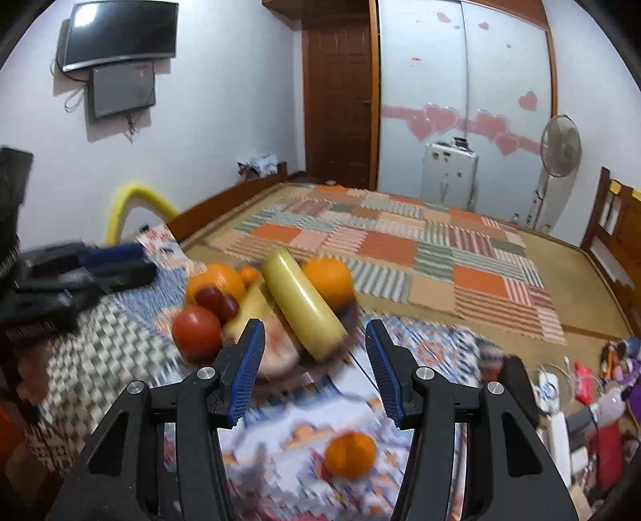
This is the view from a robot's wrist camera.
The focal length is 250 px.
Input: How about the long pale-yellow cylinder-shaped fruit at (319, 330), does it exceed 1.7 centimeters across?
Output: Yes.
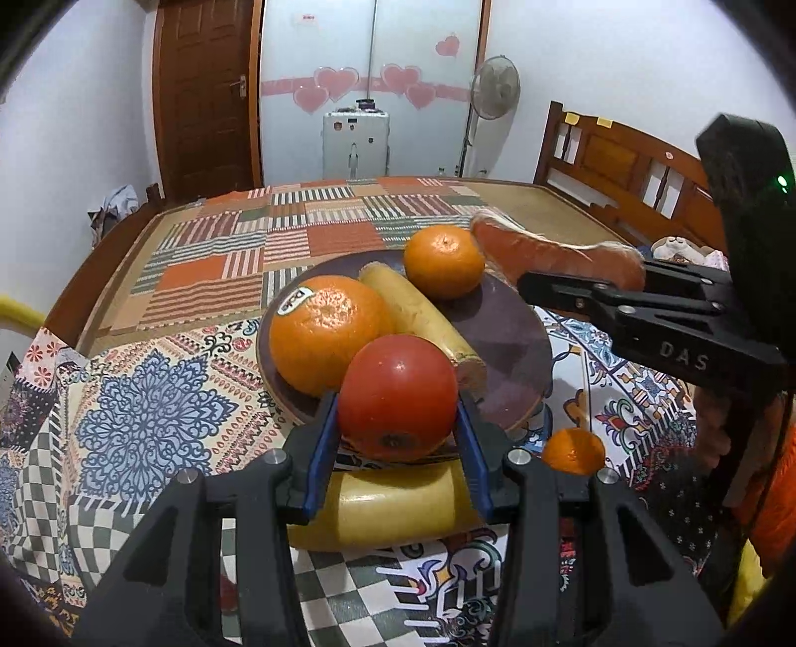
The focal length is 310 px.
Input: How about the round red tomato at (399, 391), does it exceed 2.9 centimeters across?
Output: Yes.
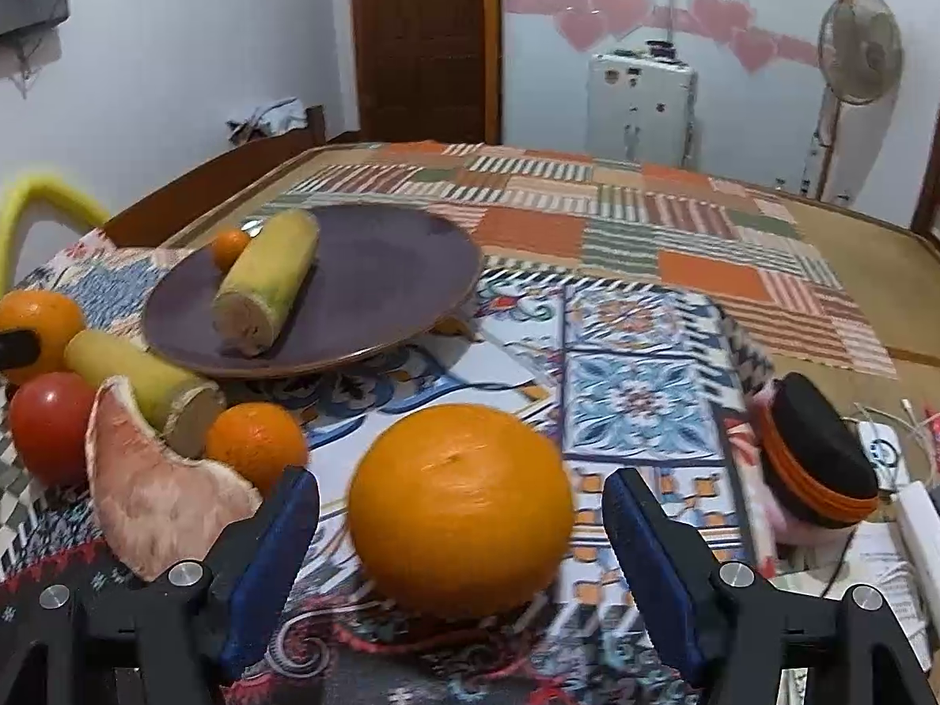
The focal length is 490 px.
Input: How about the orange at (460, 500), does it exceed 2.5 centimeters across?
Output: Yes.
